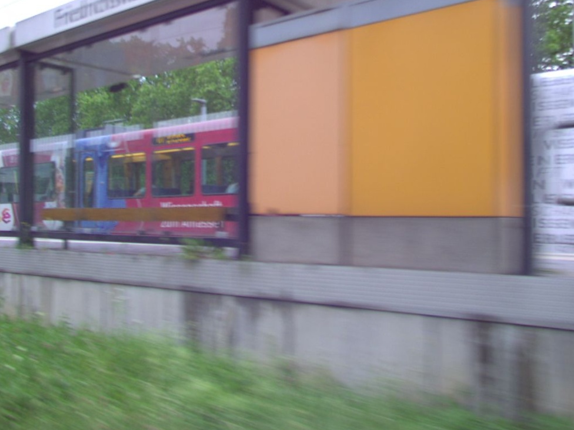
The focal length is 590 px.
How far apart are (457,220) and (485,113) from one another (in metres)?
0.68

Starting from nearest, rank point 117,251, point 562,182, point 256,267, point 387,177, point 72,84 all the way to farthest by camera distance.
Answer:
point 562,182, point 387,177, point 256,267, point 117,251, point 72,84

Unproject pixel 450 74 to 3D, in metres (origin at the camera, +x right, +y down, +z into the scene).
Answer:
(1.07, -0.89, 3.83)

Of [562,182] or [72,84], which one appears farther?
[72,84]

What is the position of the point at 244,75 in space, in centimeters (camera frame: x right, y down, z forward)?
(-35, -113, 487)

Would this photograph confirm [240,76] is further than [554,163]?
Yes

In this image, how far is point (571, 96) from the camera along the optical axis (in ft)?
11.0

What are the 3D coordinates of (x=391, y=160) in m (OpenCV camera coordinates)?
(0.72, -0.37, 4.07)

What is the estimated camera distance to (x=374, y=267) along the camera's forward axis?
4.07 metres

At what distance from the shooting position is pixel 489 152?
145 inches

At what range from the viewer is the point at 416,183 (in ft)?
13.0

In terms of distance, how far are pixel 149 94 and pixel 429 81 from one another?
37.2m

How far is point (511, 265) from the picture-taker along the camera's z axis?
366cm

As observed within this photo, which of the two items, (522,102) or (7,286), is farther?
(7,286)

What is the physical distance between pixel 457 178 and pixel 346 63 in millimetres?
1201

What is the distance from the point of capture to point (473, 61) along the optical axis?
372 centimetres

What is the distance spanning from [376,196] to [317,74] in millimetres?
1038

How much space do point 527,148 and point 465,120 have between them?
1.39 ft

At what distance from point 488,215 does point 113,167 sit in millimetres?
13116

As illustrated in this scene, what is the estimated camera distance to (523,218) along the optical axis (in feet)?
11.7

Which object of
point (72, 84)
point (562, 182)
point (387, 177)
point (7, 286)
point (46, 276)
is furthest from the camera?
point (72, 84)

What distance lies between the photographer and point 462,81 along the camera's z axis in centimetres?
379

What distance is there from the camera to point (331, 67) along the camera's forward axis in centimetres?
438
